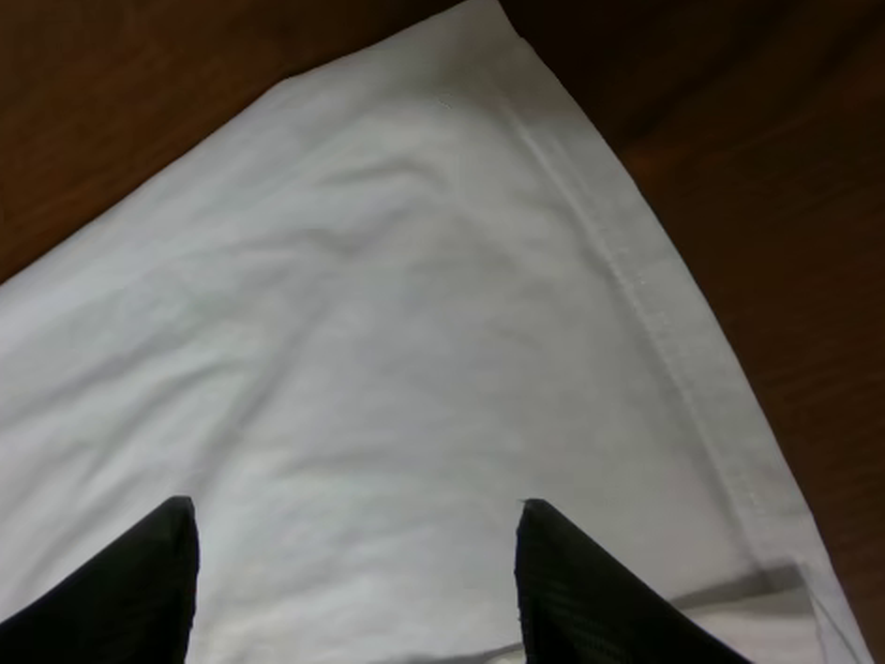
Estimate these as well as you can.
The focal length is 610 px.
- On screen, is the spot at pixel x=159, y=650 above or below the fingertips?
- In the camera image, the spot at pixel x=159, y=650 is below the fingertips.
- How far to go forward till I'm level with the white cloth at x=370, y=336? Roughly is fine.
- About 13 cm, forward only.
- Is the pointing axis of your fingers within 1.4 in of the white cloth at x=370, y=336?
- Yes
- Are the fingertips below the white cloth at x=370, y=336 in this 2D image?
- Yes.
